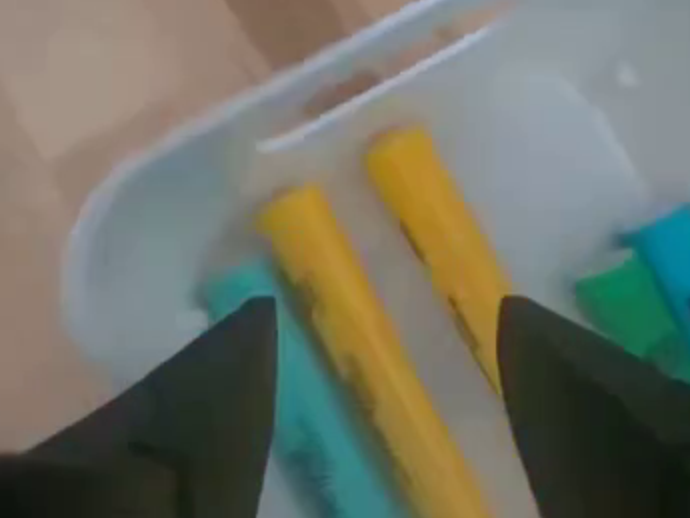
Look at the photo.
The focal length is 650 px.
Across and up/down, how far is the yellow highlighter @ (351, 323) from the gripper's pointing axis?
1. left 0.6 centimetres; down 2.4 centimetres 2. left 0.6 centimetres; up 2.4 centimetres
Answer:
1. left 0.6 centimetres; down 2.4 centimetres
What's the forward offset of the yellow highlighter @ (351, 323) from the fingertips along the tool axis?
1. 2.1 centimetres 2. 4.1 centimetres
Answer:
2. 4.1 centimetres
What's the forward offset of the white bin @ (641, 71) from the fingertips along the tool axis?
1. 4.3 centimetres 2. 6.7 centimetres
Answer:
2. 6.7 centimetres
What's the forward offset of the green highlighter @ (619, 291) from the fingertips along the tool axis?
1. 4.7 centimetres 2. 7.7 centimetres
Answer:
1. 4.7 centimetres
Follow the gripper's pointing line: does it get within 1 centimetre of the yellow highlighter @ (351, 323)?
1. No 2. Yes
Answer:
1. No
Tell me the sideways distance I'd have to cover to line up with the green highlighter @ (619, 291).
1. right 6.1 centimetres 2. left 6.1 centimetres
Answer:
1. right 6.1 centimetres
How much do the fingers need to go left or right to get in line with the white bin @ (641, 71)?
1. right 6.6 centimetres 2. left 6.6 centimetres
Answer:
1. right 6.6 centimetres
